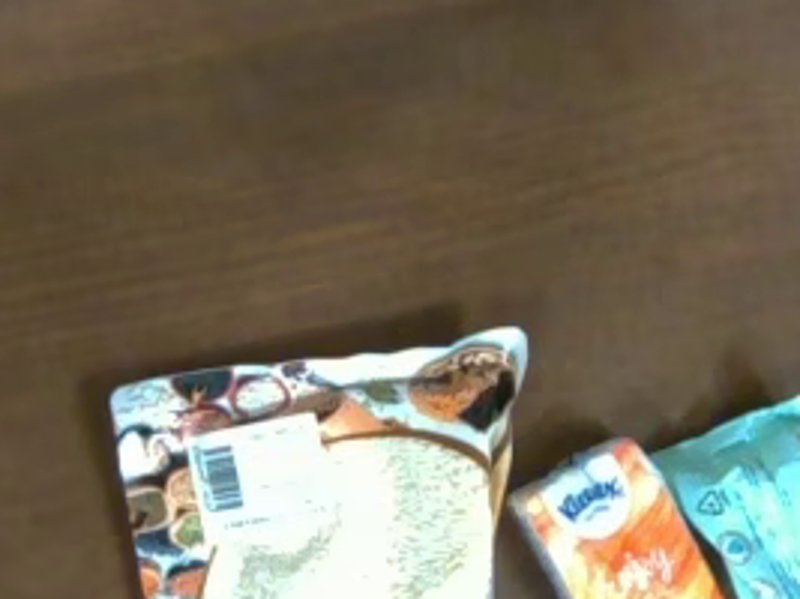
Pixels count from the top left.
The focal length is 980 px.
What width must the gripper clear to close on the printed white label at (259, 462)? 4.8 cm.
